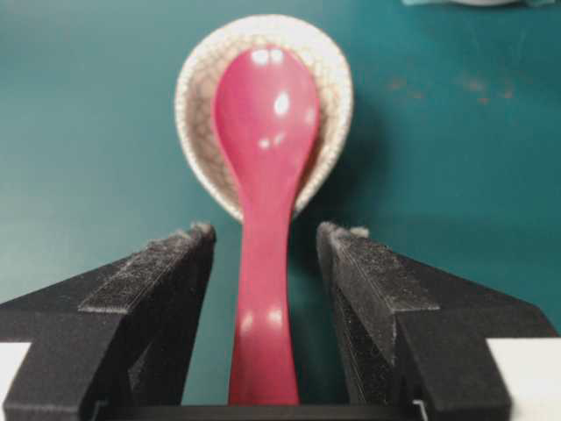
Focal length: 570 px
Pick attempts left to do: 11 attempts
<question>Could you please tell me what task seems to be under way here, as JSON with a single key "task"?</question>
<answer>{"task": "picking up or placing a spoon with the gripper"}</answer>
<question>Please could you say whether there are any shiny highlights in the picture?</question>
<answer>Yes, bright reflections on the spoon.</answer>
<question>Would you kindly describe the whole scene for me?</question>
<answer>A glossy pink-red spoon lies with its head over a small, pale, rounded dish with a crackle-like pattern, on a dark teal surface. Two dark gripper fingers reach in from the bottom on either side of the spoon's handle. Part of another pale object is visible at the top right edge.</answer>
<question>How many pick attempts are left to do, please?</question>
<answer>11 attempts</answer>
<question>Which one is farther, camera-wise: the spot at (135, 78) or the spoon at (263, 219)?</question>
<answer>the spot at (135, 78)</answer>
